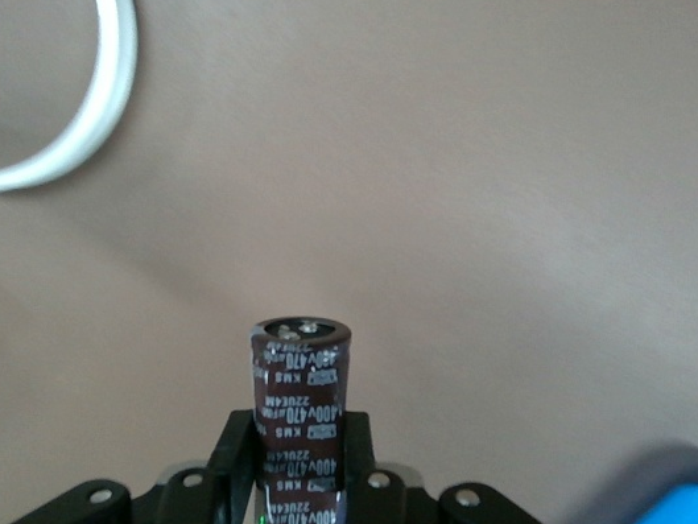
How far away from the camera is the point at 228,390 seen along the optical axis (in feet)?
1.000

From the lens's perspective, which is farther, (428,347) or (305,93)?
(428,347)

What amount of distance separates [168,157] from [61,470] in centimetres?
21.1

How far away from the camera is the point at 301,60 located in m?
0.263

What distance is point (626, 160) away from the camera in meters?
0.280

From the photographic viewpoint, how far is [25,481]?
31.5 centimetres

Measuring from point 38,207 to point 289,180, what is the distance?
0.462ft

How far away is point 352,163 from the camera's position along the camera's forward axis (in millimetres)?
276

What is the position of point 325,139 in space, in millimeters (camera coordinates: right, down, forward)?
(-13, -65, 272)

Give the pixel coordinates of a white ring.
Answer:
(37, 115)

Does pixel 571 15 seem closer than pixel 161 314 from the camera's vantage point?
Yes

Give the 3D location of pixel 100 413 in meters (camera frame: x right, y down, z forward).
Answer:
(-0.152, 0.093, 0.306)

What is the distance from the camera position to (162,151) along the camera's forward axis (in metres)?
0.271

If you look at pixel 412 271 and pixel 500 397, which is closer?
pixel 412 271

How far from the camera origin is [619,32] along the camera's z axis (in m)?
0.265

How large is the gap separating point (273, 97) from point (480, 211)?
0.127 meters

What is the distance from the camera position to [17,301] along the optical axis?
28.8 centimetres

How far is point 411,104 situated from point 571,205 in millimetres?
105
